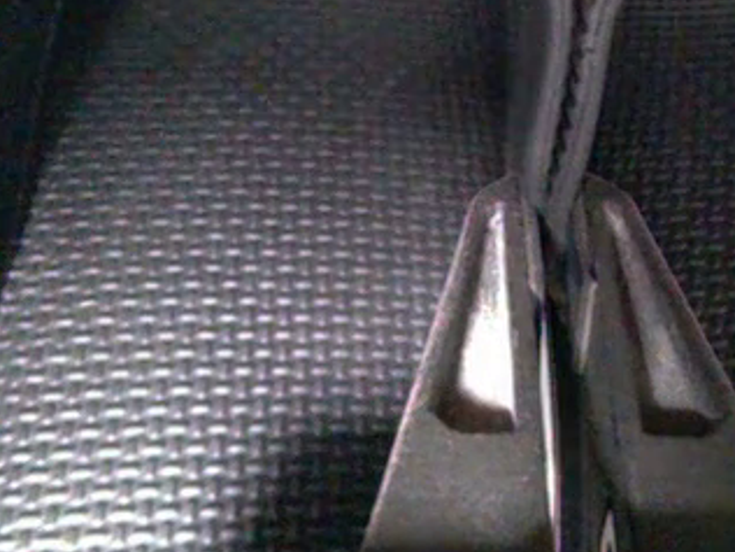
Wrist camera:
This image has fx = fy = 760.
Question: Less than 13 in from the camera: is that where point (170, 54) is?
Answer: Yes

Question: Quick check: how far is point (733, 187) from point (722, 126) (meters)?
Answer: That's roughly 0.014 m.

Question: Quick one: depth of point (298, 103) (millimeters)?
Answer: It's about 155 mm away.

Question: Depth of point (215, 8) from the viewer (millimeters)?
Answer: 164 mm or so.

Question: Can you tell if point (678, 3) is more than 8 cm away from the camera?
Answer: Yes

